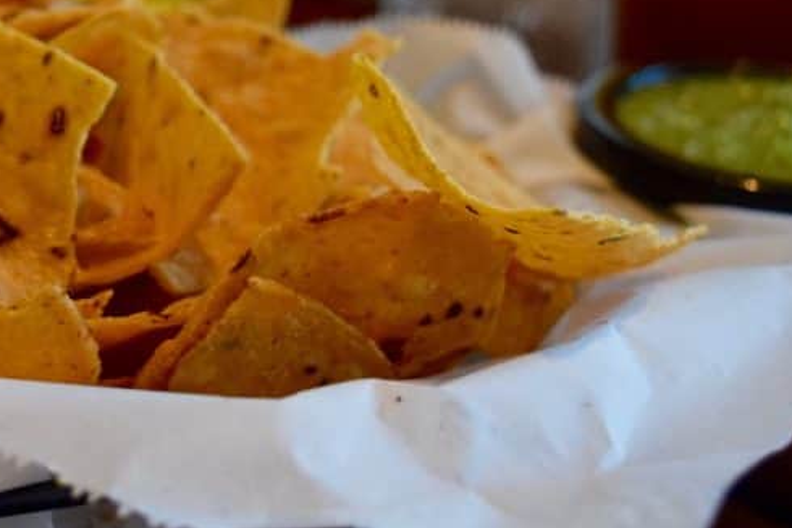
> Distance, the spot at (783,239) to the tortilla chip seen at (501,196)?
2 inches
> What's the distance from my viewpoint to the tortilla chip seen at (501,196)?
20 inches
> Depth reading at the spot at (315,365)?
18 inches
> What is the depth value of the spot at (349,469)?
17 inches
